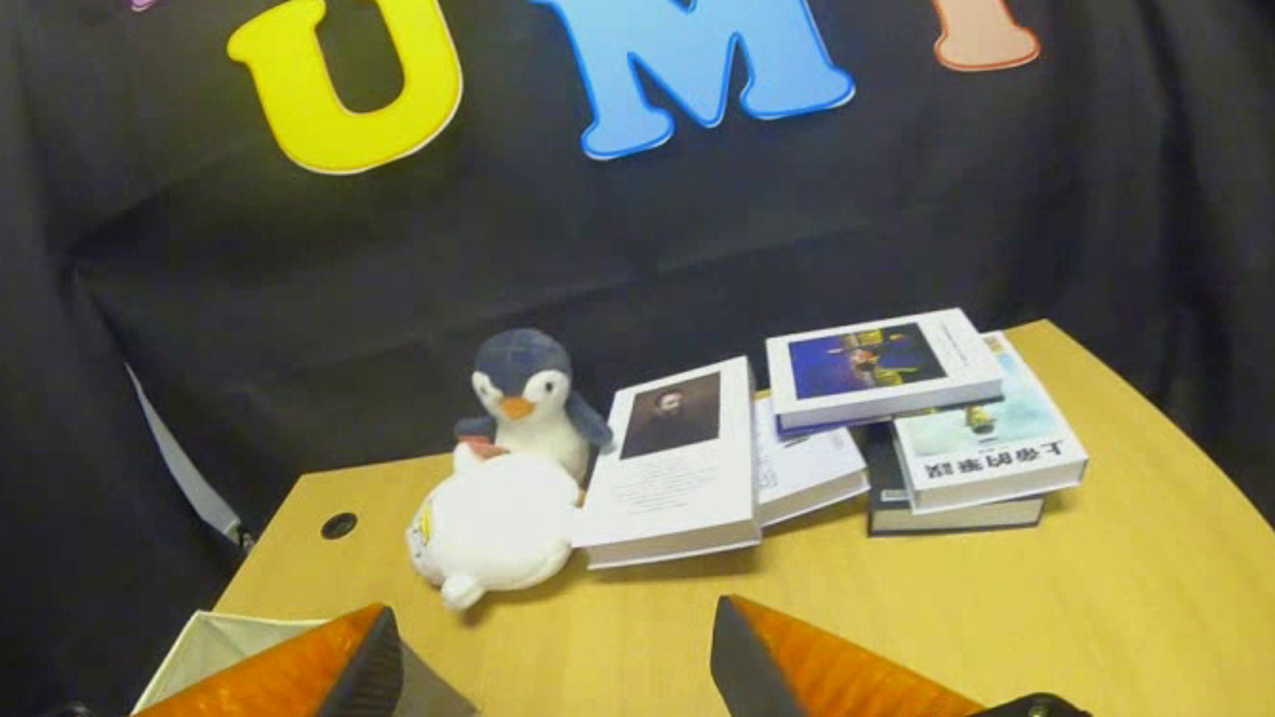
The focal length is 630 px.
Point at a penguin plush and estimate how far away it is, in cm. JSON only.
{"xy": [540, 420], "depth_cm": 65.1}
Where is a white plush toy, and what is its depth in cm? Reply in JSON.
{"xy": [488, 531], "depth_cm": 55.5}
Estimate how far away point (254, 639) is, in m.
0.42
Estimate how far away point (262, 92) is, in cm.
73.9
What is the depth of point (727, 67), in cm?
65.8
